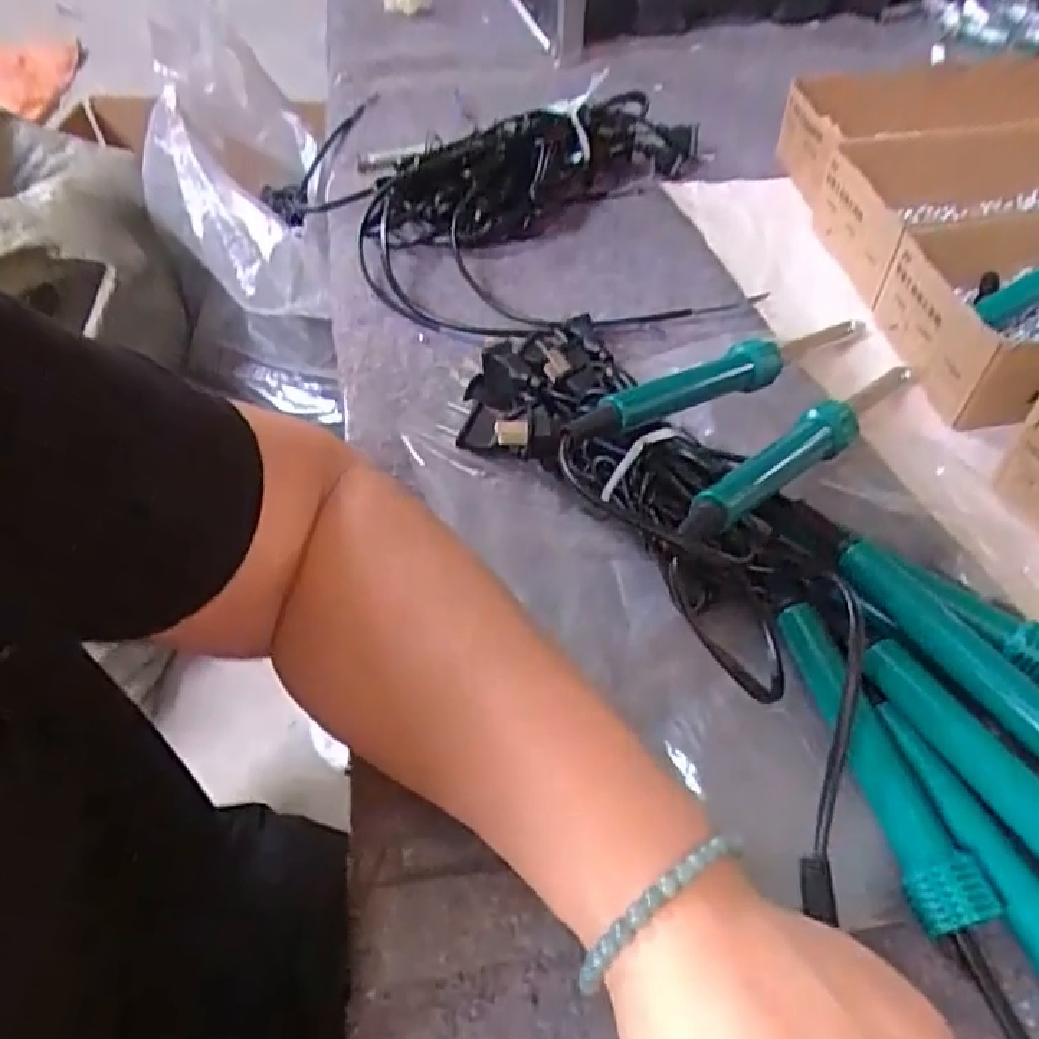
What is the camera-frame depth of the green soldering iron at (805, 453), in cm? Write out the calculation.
Opposite edges: (684, 536), (908, 368)
Physical size parallel to the image plane ≈ 12.7 cm
Apparent size = √((908 - 684)² + (536 - 368)²) = 280 px
Focal length ≈ 800 px
Depth = focal length · physical size / apparent size = 800 · 12.7 / 280 = 36.3 cm
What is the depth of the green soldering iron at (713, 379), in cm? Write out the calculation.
Opposite edges: (571, 437), (858, 322)
Physical size parallel to the image plane ≈ 15.1 cm
Apparent size = √((858 - 571)² + (437 - 322)²) = 309 px
Depth = focal length · physical size / apparent size = 800 · 15.1 / 309 = 39.1 cm
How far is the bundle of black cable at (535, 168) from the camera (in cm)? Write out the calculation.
Opposite edges: (391, 246), (697, 128)
Physical size parallel to the image plane ≈ 22.4 cm
Apparent size = √((697 - 391)² + (246 - 128)²) = 328 px
Depth = focal length · physical size / apparent size = 800 · 22.4 / 328 = 54.6 cm
